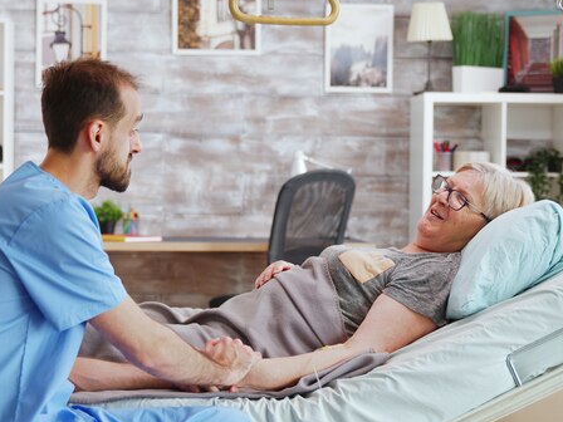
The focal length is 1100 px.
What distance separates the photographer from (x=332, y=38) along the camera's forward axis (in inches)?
203

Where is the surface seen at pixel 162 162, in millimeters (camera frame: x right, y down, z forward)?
(-553, -225, 5130)

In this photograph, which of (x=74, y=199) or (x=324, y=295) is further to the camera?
(x=324, y=295)

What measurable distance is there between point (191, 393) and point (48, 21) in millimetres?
3355

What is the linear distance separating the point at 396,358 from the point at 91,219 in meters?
0.69

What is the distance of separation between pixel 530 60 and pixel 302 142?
1.14m

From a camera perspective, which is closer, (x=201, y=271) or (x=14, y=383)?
(x=14, y=383)

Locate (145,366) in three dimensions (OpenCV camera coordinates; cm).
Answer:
(-23, 26, 187)

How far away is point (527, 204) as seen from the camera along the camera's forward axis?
98.9 inches

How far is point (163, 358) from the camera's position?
1.87 metres

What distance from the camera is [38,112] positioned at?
16.6ft

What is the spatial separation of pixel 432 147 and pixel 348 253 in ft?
8.42

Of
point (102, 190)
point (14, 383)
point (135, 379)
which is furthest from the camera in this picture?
point (102, 190)

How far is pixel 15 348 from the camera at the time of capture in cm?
174

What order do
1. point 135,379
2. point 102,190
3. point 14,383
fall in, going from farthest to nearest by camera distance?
point 102,190
point 135,379
point 14,383

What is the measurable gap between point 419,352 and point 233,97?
3190 mm

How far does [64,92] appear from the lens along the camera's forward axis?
190 cm

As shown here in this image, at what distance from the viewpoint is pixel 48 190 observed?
5.82ft

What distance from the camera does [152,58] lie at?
5103 mm

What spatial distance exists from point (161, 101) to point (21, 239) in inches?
135

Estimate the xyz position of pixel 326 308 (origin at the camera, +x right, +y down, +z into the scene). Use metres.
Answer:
(0.10, 0.21, 2.41)

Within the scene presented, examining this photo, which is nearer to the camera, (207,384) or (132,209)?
(207,384)

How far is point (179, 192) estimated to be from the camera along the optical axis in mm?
5141
